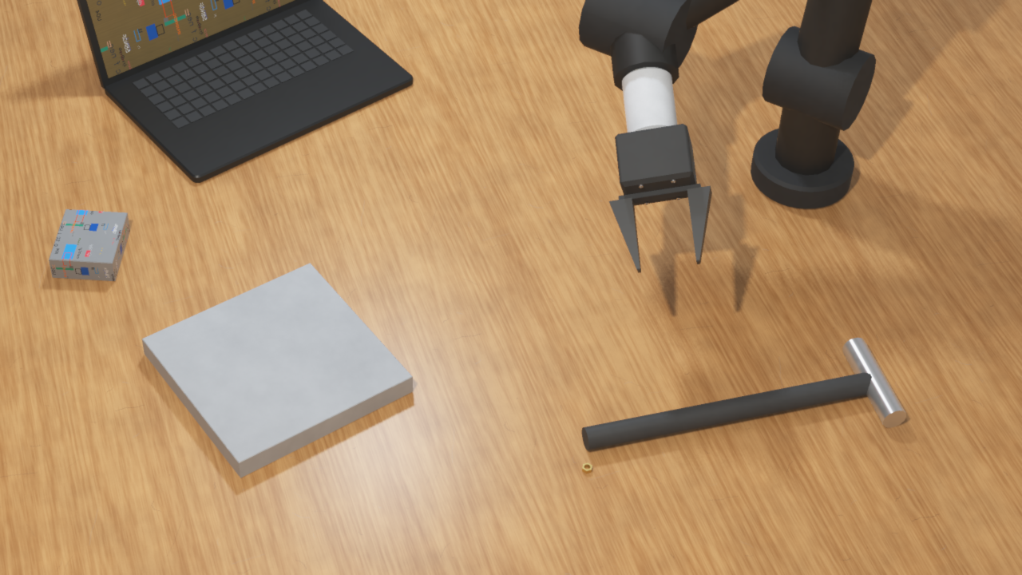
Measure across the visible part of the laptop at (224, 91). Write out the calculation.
Actual span ≈ 36.8 cm
Opposite edges: (104, 91), (398, 91)
Span in the image = 398 - 104 = 294 px
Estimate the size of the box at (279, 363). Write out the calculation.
Actual span ≈ 21.6 cm
Opposite edges: (188, 410), (363, 322)
Span in the image = √((363 - 188)² + (410 - 322)²) = 196 px
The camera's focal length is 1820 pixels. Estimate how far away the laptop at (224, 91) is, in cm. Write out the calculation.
Depth = focal length · actual span / span in the image = 1820 · 36.8 / 294 = 227.8 cm
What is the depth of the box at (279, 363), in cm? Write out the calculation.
Depth = focal length · actual span / span in the image = 1820 · 21.6 / 196 = 200.6 cm
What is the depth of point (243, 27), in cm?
238.4
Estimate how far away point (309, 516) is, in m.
1.833
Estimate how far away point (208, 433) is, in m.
1.896
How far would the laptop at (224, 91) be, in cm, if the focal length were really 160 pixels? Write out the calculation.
Depth = focal length · actual span / span in the image = 160 · 36.8 / 294 = 20.0 cm
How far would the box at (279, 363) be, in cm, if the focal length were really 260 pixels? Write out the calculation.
Depth = focal length · actual span / span in the image = 260 · 21.6 / 196 = 28.7 cm
